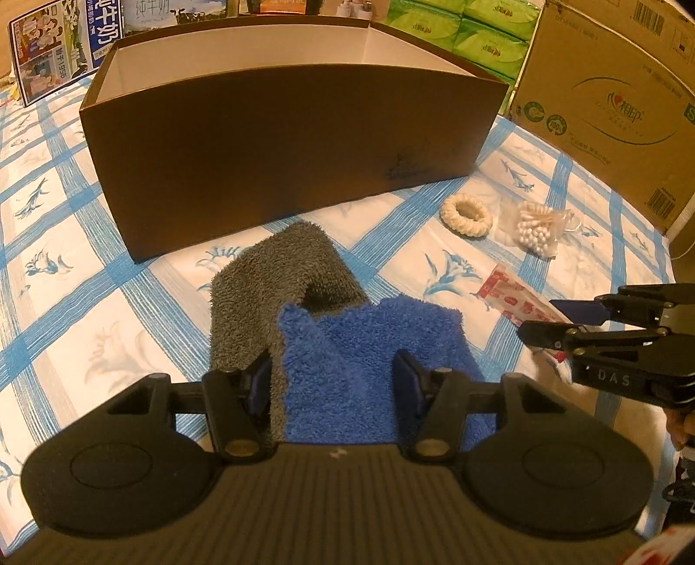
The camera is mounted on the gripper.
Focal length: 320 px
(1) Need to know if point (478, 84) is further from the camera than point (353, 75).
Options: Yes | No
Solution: Yes
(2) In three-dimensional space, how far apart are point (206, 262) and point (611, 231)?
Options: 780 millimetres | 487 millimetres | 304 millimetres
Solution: 487 millimetres
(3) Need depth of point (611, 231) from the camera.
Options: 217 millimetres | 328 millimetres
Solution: 328 millimetres
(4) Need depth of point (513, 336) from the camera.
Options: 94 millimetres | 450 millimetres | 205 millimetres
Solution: 205 millimetres
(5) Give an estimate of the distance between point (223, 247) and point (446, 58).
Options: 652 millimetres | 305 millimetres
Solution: 305 millimetres
